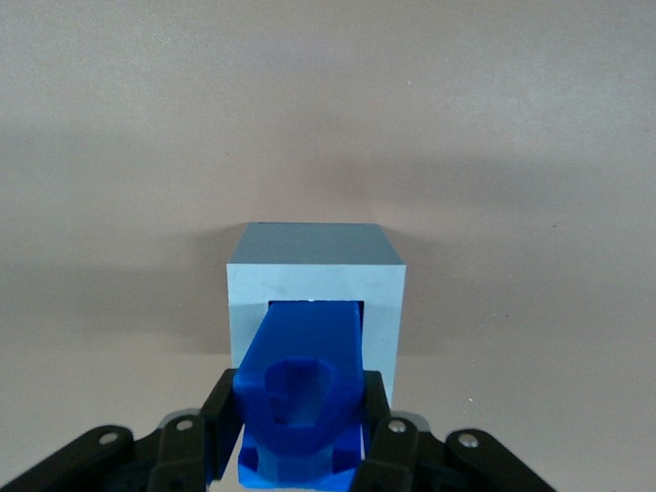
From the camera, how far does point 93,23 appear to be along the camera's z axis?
225 millimetres

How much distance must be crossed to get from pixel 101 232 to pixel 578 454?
445 mm

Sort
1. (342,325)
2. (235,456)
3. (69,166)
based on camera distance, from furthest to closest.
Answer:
1. (235,456)
2. (69,166)
3. (342,325)

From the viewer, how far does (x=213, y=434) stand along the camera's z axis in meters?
0.11

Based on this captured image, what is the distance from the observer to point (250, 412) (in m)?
0.13

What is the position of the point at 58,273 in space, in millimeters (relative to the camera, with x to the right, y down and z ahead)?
(-189, 18, 270)

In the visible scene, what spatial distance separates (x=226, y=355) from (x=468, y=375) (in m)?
0.20

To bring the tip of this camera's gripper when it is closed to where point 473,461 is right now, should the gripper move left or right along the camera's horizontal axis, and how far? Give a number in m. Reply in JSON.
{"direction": "right", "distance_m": 0.043}

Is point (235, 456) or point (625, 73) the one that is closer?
point (625, 73)

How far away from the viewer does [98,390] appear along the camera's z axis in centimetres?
30.2

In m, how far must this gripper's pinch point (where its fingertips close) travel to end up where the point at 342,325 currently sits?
0.03

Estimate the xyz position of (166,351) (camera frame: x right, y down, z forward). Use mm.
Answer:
(-125, 79, 296)

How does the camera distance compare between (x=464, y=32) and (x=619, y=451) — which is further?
(x=619, y=451)

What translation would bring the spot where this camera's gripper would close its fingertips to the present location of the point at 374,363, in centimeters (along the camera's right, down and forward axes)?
(3.3, 1.2, 6.7)

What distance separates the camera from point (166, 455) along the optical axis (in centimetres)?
9.1

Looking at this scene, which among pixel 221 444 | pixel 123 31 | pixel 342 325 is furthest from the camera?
pixel 123 31

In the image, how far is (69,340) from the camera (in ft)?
0.94

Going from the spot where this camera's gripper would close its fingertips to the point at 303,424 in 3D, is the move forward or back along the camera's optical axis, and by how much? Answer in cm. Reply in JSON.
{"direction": "back", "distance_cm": 2.4}

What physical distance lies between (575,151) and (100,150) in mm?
316

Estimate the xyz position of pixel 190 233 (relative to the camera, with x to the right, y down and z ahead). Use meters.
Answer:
(-0.097, -0.009, 0.269)

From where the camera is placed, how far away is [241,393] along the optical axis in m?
0.13

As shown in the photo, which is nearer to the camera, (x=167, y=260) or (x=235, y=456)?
(x=167, y=260)

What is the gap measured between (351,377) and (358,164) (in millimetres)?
162

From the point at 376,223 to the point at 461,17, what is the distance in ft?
0.45

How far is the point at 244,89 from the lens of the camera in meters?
0.24

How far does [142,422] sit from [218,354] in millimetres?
90

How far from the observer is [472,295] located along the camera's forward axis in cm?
30.2
